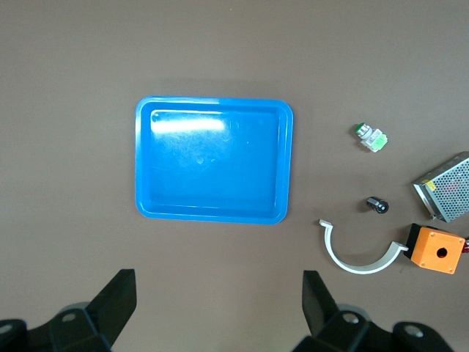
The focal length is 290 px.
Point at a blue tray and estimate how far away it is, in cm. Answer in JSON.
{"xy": [214, 217], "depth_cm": 62.2}
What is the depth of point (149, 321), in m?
0.69
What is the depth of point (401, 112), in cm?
60.1
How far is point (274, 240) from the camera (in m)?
0.65
